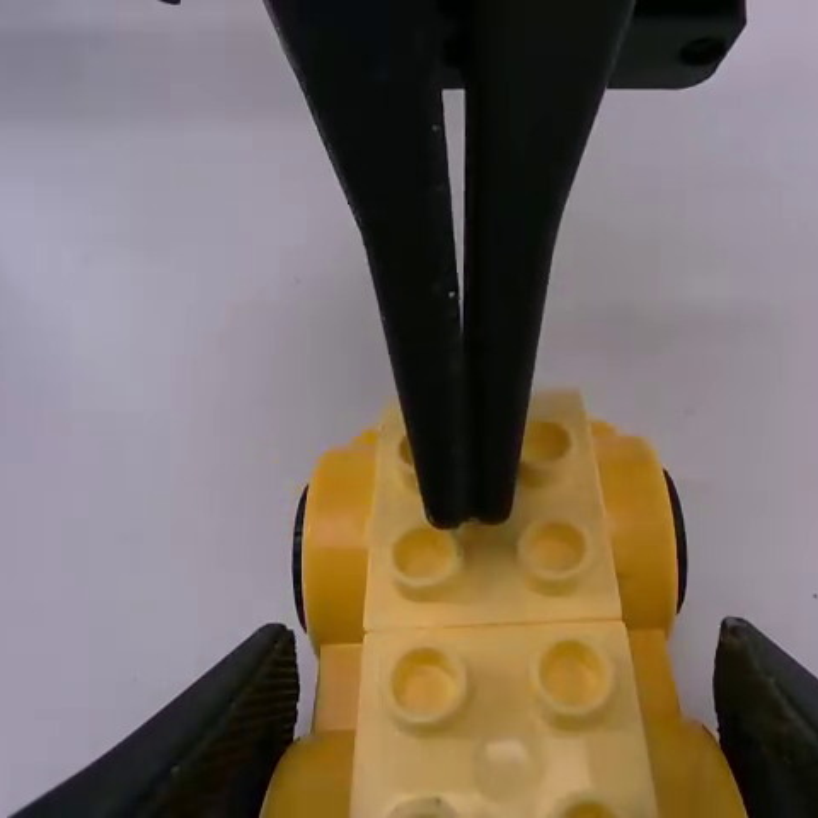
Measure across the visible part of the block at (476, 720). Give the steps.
Real span ≈ 2.9 cm
Endpoints: (358, 720), (641, 720)
Apparent span = 641 − 358 = 283 px
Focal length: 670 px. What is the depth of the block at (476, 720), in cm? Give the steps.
Depth = focal length × real span / apparent span = 670 × 2.9 / 283 = 6.9 cm
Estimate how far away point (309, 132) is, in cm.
23.4
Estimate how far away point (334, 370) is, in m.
0.16
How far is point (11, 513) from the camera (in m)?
0.13
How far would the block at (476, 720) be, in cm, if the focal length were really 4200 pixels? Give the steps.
Depth = focal length × real span / apparent span = 4200 × 2.9 / 283 = 43.0 cm
